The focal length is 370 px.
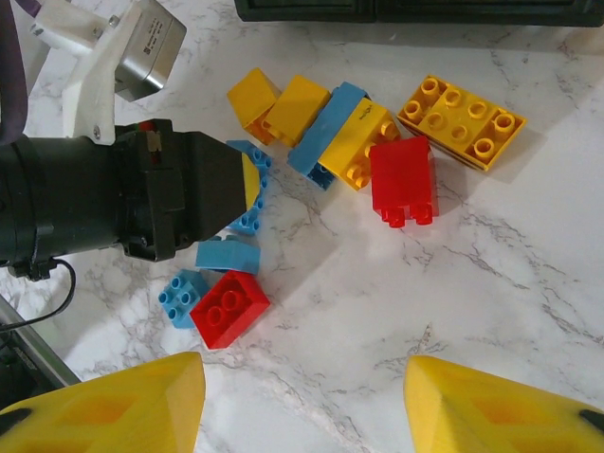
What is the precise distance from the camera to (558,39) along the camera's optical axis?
211mm

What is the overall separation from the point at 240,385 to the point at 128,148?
0.567 feet

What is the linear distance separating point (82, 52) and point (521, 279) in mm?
256

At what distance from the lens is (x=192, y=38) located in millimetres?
368

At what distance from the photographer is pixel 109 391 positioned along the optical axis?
0.232 feet

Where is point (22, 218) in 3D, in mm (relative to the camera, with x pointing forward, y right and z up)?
(148, -112, 3)

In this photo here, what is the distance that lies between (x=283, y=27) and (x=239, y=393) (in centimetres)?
29.0

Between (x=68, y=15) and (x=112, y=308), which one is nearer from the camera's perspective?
(x=68, y=15)

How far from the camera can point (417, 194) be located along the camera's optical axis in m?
0.198

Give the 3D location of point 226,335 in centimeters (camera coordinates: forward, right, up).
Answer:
(24.9, -5.1, -7.3)

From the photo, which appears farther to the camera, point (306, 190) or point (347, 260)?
point (306, 190)

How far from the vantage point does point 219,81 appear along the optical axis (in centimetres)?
33.5

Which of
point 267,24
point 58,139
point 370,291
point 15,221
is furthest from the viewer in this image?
point 267,24

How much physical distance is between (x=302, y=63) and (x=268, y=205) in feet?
0.386

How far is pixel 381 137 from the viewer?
0.224m

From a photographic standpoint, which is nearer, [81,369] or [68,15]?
[68,15]

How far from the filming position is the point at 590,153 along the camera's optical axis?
0.192 m

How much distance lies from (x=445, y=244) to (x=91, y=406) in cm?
19.2

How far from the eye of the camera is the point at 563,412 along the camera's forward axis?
6.3 cm

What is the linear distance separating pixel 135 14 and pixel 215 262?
14.7cm

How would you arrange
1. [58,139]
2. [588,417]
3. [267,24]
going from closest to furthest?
[588,417], [58,139], [267,24]

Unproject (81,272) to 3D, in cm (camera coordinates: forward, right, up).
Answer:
(36.7, -21.9, -4.6)

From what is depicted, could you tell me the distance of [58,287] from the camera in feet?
1.244
